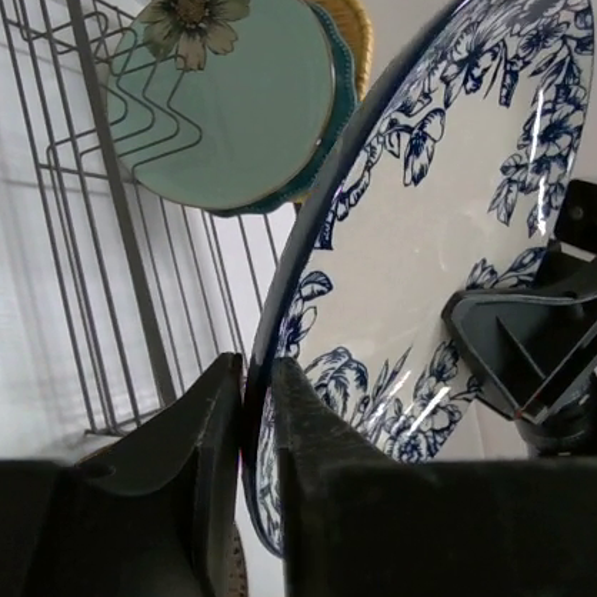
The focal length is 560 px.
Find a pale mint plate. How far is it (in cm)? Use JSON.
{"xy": [222, 80], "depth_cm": 45.5}
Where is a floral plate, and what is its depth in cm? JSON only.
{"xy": [437, 196], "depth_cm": 19.9}
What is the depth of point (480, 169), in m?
0.21
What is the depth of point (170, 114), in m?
0.46
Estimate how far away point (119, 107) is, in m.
0.47
